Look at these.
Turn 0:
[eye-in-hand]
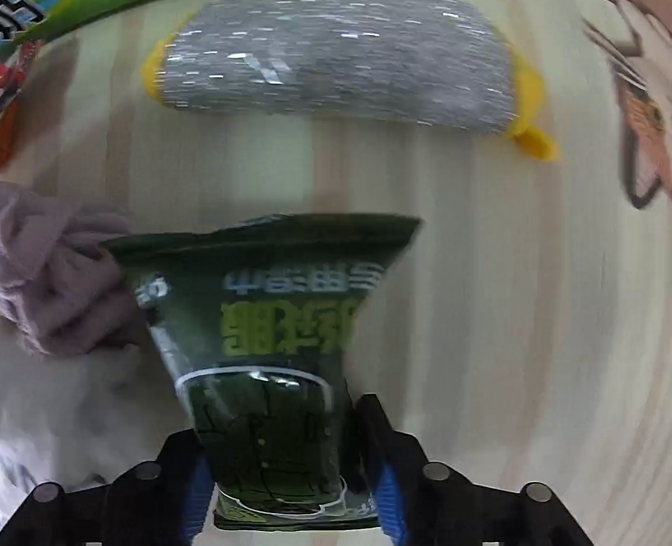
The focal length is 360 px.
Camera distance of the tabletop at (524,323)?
154 millimeters
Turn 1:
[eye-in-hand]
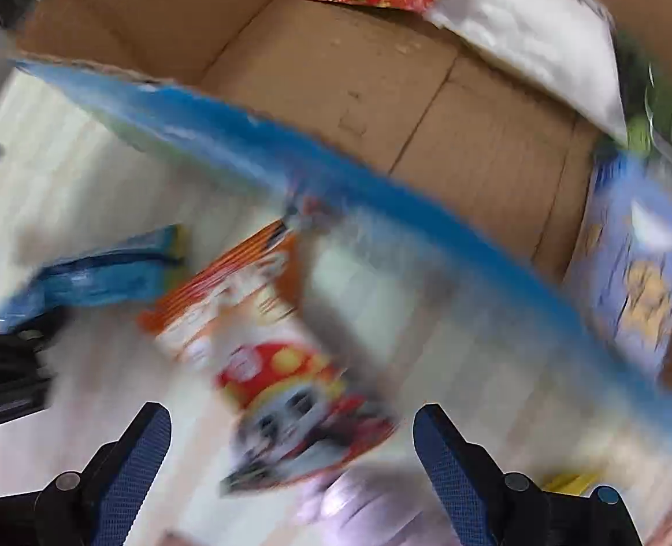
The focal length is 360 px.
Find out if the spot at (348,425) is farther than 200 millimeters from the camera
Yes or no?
no
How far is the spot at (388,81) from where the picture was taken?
153 millimeters
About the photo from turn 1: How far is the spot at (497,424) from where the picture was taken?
141 millimeters
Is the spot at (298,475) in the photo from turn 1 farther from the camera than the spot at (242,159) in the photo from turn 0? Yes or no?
no
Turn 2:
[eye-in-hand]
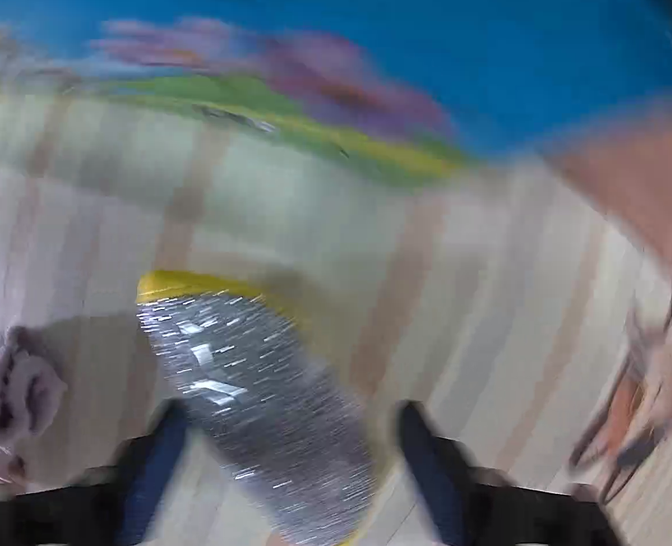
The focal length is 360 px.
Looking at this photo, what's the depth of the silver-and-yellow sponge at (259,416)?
92 millimeters
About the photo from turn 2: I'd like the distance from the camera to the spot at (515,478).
122 millimeters
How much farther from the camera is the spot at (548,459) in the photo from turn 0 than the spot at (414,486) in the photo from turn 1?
25 millimeters
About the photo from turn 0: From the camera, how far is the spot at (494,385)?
156 millimeters
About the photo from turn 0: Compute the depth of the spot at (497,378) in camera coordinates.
156 millimeters
